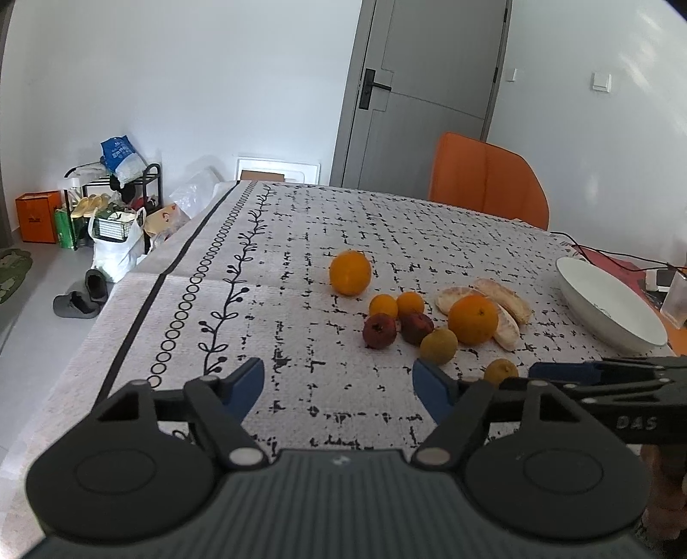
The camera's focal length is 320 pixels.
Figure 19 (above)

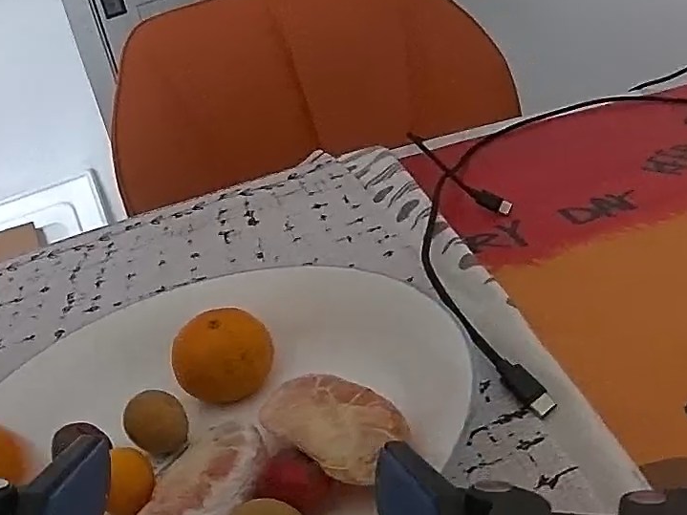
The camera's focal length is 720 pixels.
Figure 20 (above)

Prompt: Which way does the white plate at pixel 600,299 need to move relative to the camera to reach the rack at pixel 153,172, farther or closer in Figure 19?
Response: farther

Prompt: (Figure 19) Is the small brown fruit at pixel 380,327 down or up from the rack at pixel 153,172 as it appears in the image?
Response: down

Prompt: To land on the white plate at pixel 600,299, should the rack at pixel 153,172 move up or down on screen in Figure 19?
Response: down

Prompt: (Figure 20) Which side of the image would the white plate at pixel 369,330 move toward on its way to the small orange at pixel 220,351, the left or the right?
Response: left

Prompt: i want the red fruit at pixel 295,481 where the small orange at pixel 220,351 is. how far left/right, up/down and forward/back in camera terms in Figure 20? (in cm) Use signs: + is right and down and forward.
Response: -2.5, -3.4, 7.1

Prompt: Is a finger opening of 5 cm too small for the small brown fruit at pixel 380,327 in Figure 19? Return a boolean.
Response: False

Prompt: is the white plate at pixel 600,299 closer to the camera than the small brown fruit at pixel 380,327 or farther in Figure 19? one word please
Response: farther

